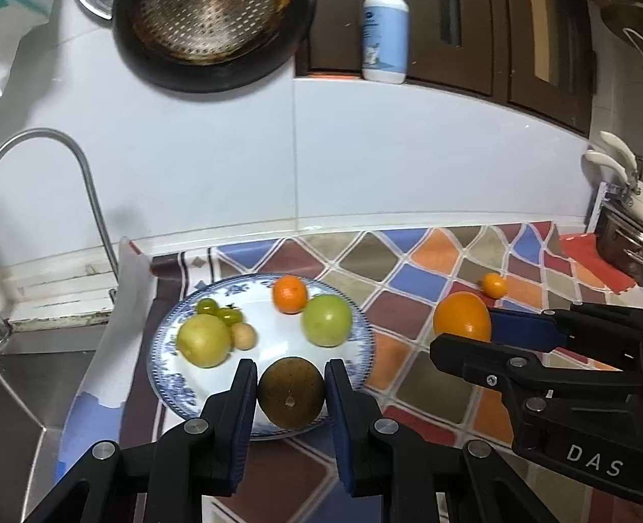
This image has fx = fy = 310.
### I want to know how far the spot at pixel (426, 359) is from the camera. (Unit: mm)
It's about 282mm away.

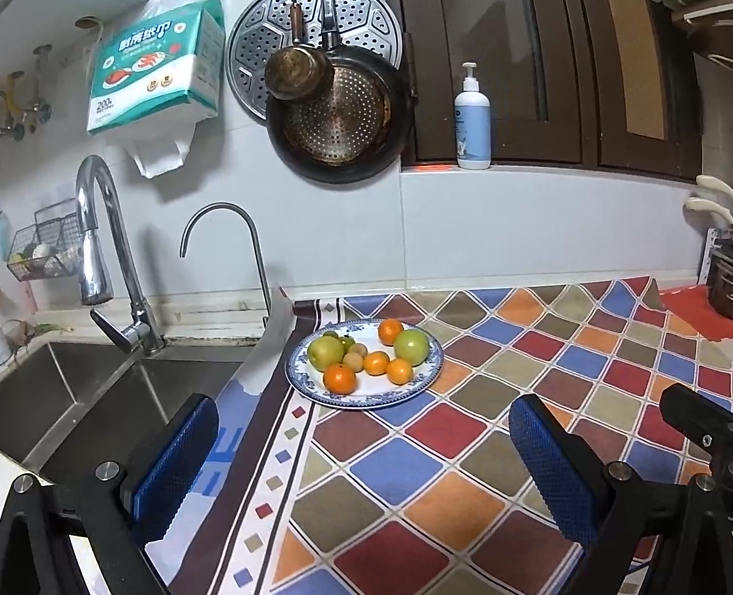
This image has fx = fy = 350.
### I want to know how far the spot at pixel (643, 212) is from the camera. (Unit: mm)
It's about 528mm away.

